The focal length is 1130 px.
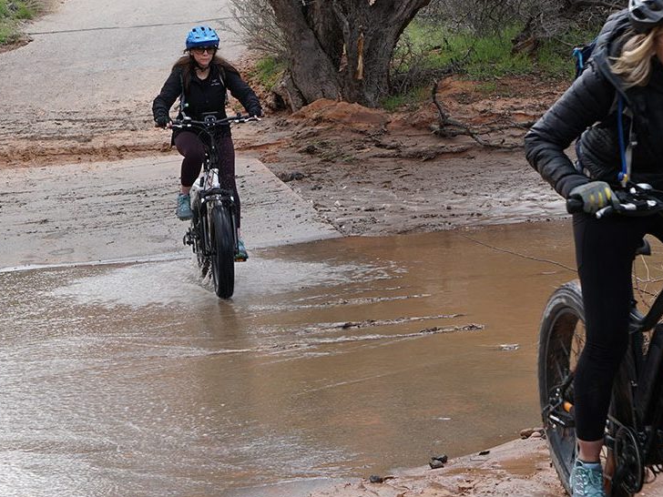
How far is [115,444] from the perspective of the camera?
554 cm

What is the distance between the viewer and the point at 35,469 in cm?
523

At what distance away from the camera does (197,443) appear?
5.51 m

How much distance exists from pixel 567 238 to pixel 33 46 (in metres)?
14.0

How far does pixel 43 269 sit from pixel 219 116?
208 cm

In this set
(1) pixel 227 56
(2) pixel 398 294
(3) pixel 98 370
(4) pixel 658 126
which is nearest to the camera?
(4) pixel 658 126

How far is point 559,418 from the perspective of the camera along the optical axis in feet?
14.3

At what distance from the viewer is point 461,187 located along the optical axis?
11673mm

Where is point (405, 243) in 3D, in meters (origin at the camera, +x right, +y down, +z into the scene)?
(0.64, -0.04, 9.78)

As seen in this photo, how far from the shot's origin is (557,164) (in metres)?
3.67

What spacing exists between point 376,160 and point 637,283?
22.5 feet

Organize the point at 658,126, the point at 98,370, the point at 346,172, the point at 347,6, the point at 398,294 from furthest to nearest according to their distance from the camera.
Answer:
the point at 347,6
the point at 346,172
the point at 398,294
the point at 98,370
the point at 658,126

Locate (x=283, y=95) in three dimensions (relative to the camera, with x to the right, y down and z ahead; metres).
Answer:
(-0.68, -2.19, 16.08)

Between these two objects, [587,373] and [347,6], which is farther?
[347,6]

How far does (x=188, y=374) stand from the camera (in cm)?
660

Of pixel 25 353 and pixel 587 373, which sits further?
pixel 25 353

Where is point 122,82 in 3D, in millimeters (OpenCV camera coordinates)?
(-3352, -2665, 18031)

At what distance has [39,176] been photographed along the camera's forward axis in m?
13.2

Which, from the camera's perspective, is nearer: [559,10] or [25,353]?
[25,353]

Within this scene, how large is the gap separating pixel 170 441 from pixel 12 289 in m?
3.83

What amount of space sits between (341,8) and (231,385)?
9.91 meters

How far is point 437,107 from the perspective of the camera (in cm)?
1409

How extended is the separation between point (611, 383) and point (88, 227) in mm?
7677
